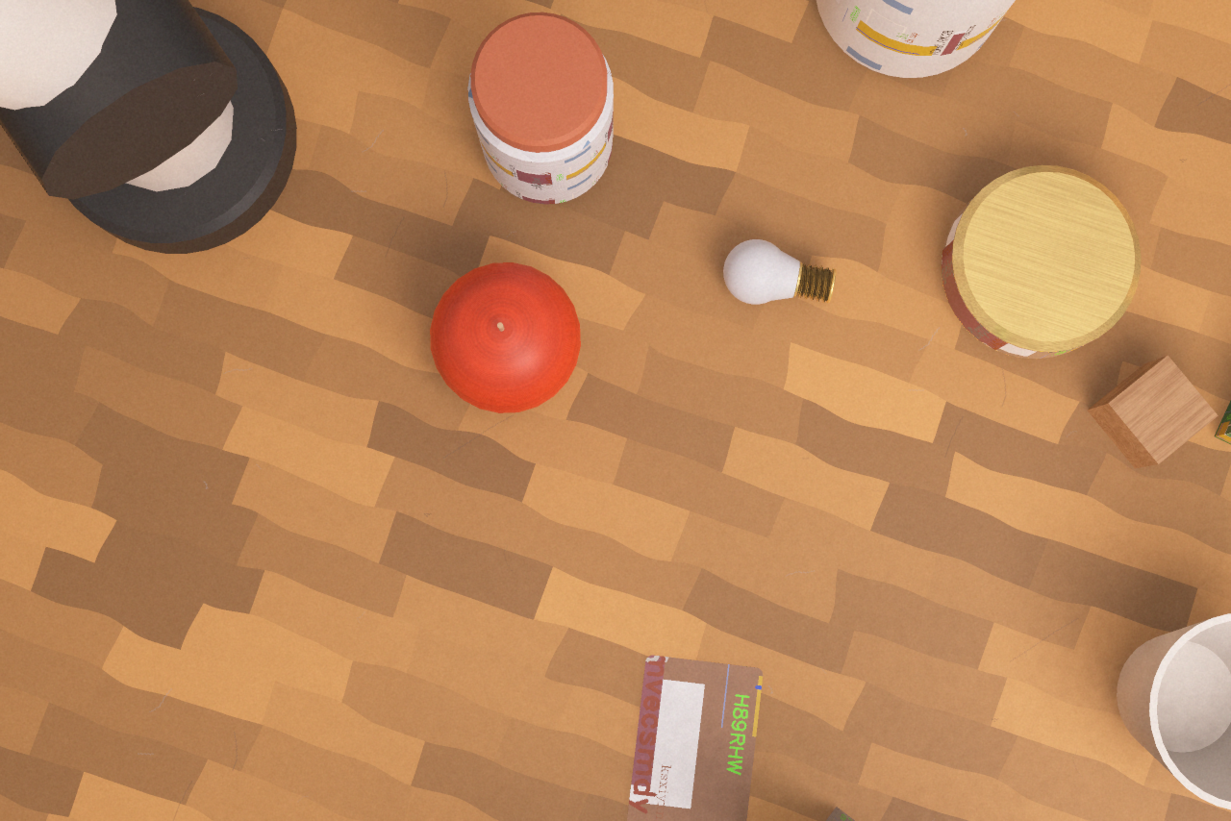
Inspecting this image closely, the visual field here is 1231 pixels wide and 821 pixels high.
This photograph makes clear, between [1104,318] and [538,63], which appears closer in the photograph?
[538,63]

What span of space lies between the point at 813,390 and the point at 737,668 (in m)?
0.133

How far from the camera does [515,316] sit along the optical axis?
74.9 centimetres

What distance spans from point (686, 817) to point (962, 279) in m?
0.273

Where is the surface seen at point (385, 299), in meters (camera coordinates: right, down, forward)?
(-0.107, -0.052, 0.811)

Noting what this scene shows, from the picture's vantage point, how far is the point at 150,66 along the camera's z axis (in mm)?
617

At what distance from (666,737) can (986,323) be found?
9.31 inches

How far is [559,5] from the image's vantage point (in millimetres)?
824

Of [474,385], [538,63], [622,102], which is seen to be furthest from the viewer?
[622,102]

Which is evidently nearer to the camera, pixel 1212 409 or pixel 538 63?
pixel 538 63

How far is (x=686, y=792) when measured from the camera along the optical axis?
0.791 metres

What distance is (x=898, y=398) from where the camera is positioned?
0.808 metres

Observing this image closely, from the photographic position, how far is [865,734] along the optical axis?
79.5 centimetres

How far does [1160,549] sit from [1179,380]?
82mm

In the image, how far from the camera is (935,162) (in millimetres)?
818

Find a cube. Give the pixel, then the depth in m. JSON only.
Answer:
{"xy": [1152, 412], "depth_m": 0.773}

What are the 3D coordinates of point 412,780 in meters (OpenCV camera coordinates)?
(-0.093, 0.168, 0.792)

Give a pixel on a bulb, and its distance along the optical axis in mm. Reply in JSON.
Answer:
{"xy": [773, 275], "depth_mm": 785}

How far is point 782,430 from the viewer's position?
0.807m
